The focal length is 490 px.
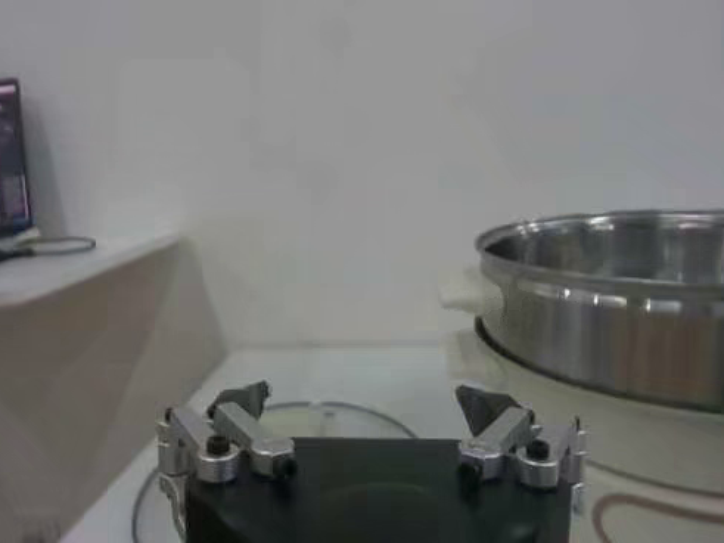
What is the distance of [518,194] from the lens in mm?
691

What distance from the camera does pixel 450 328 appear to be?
76.1 cm

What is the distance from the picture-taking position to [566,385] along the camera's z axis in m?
0.313

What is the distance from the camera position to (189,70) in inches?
27.90

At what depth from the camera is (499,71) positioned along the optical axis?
0.652 metres

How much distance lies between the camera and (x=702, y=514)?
0.974 feet

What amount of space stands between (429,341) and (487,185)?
0.836 feet

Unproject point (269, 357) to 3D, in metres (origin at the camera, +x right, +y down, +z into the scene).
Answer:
(-0.150, 0.138, 0.775)

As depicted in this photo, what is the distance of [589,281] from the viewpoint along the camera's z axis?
28.9 cm

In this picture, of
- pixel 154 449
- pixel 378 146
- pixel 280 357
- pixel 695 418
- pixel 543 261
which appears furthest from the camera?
pixel 280 357

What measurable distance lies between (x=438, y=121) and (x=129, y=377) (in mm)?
701

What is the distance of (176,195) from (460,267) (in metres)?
0.460

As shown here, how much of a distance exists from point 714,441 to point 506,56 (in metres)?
0.527

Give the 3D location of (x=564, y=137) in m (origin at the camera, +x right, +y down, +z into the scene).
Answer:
(0.272, -0.180, 0.662)

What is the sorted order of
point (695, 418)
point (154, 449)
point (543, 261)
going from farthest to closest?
point (154, 449) > point (543, 261) > point (695, 418)

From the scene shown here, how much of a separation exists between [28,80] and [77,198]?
193 mm

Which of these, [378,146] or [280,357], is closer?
[378,146]

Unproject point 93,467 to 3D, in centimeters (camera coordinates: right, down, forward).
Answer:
(-54.3, 39.5, 95.5)

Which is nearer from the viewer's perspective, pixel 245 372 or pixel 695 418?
pixel 695 418

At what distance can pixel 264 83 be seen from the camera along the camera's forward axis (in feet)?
2.294

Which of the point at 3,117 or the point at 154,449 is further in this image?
the point at 3,117

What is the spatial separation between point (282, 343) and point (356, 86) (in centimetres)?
42.1

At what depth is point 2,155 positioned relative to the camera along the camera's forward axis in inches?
28.76
